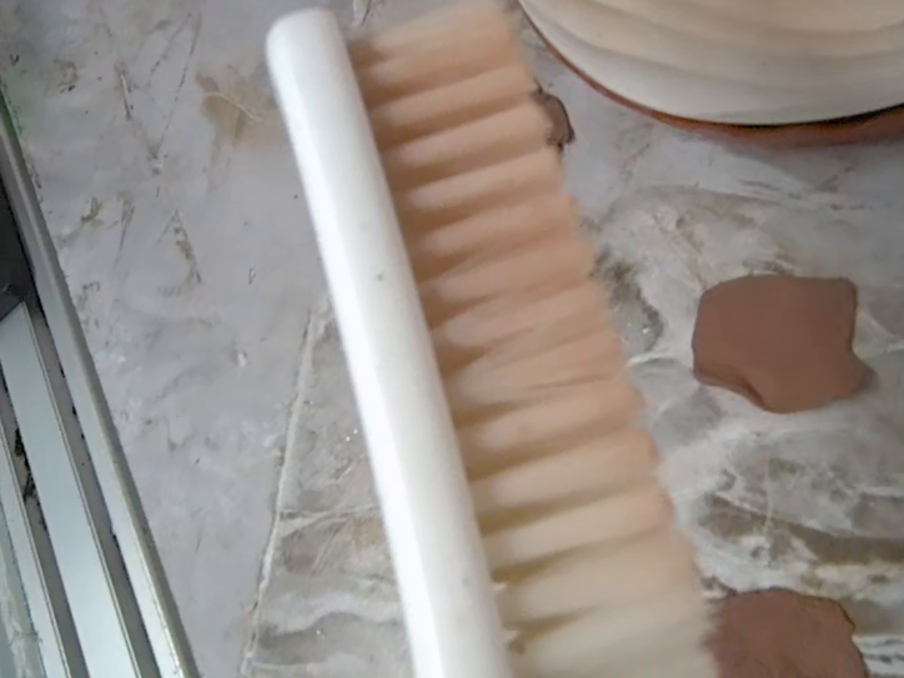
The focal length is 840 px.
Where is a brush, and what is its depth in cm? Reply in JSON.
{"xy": [546, 574], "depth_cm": 8.9}
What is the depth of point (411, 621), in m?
0.083
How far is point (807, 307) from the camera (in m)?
0.235
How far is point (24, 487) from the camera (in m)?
0.355
